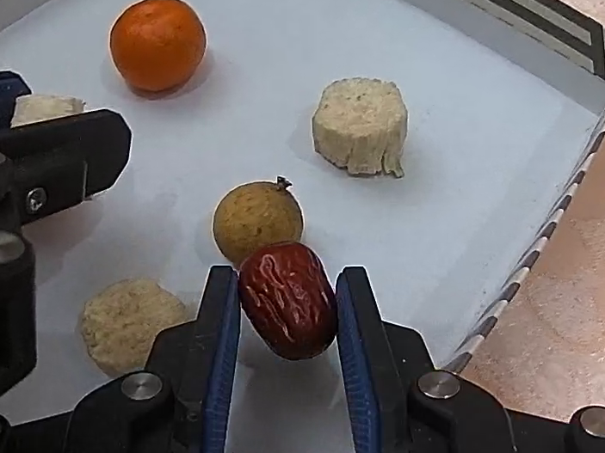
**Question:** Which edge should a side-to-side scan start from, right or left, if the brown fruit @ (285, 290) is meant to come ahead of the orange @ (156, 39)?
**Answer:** Right.

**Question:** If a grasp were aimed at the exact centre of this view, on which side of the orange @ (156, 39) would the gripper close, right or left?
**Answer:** Right.

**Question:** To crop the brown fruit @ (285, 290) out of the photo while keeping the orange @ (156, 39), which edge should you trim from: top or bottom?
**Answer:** Bottom.

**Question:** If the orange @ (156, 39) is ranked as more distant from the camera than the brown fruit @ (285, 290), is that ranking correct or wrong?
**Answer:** Correct.

